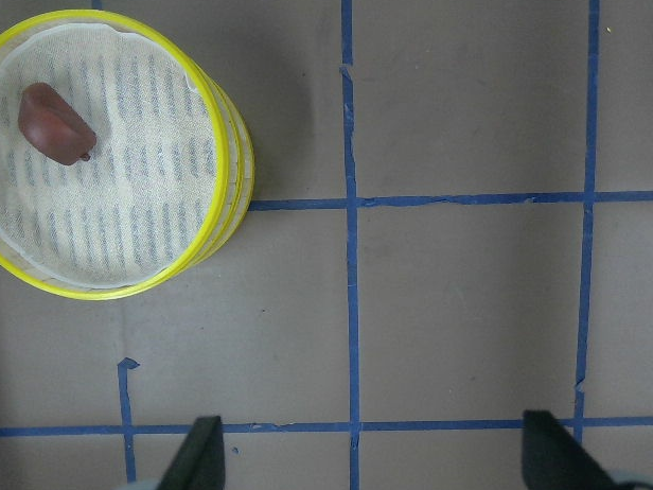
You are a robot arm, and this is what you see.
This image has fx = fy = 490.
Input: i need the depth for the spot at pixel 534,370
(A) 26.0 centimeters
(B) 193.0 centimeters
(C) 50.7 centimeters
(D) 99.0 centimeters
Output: (C) 50.7 centimeters
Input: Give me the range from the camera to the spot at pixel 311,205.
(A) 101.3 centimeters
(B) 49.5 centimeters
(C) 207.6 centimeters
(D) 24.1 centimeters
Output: (B) 49.5 centimeters
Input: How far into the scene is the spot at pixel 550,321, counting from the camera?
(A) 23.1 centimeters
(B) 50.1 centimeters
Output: (B) 50.1 centimeters
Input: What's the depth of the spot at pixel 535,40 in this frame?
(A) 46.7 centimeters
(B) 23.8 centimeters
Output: (A) 46.7 centimeters
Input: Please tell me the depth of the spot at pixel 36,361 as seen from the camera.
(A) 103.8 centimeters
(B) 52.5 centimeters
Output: (B) 52.5 centimeters
